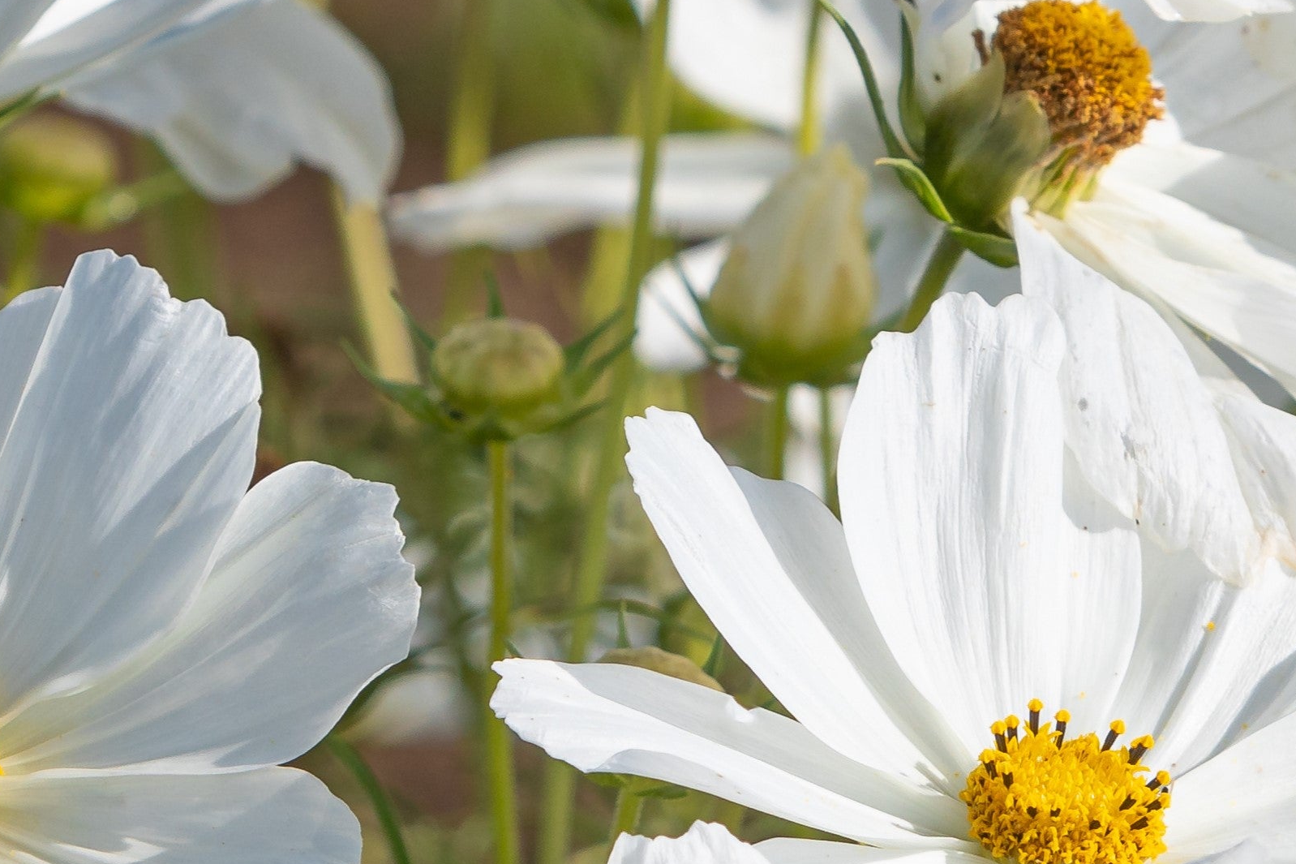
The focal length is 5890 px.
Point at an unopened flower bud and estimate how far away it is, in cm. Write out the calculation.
Position in the image: (800, 275)
Opposite edges: (775, 380), (830, 144)
Size in pixels = sqrt((830 - 775)^2 + (380 - 144)^2) = 242 px
Physical size: about 2.0 cm
Distance = focal length * physical size / size in pixels = 5890 * 2.0 / 242 = 48.7 cm
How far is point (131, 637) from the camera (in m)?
0.432
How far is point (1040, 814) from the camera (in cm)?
43.1
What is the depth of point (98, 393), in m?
0.430
